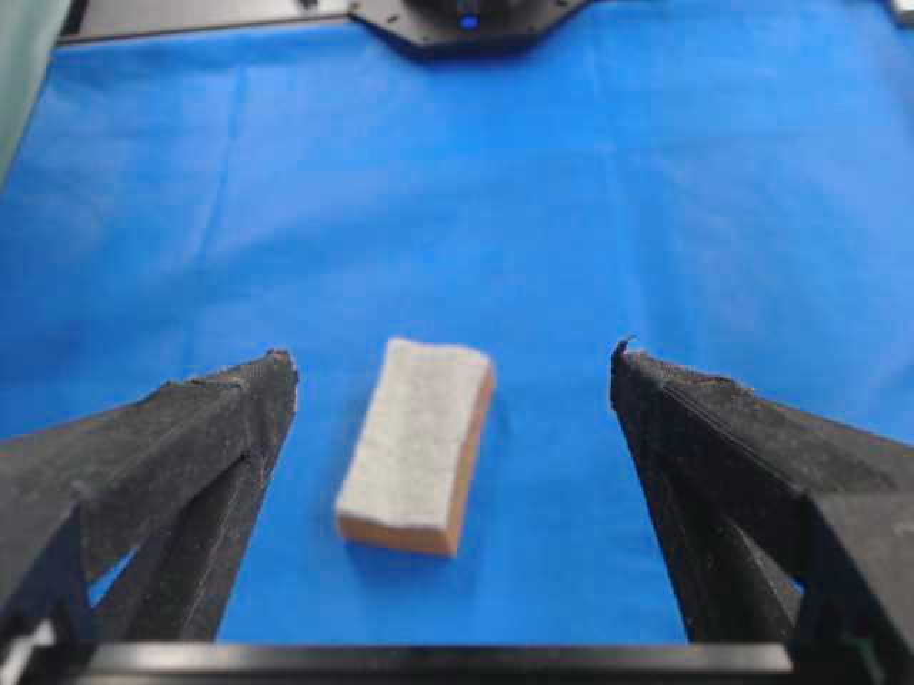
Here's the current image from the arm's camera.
* **estimated depth of the sponge at (x=417, y=444):** 44.9 cm
* **max dimension of the sponge at (x=417, y=444):** 10.9 cm
* **width (the sponge at (x=417, y=444)):** 6.0 cm
